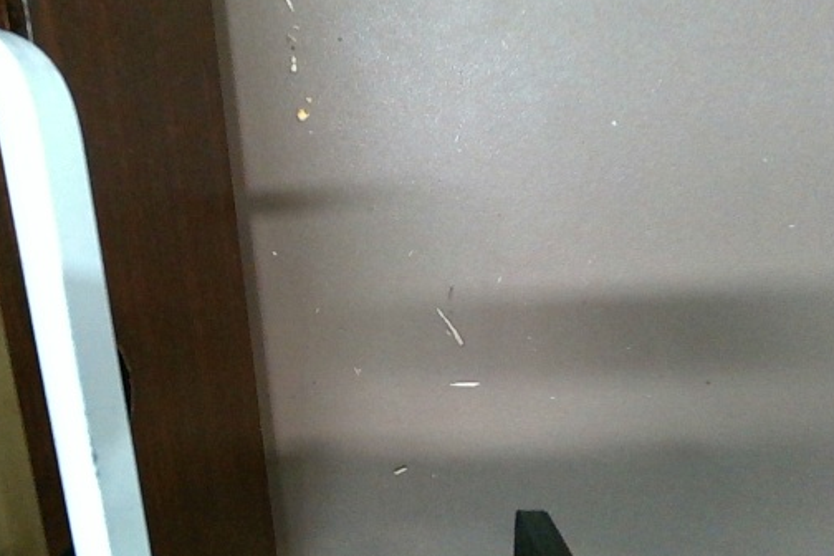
wrist frame vert delta from the gripper axis to the white handle seen at column 50, row 295	Up by 65 millimeters
side offset from the jaws to the white handle seen at column 50, row 295	Left by 44 millimeters
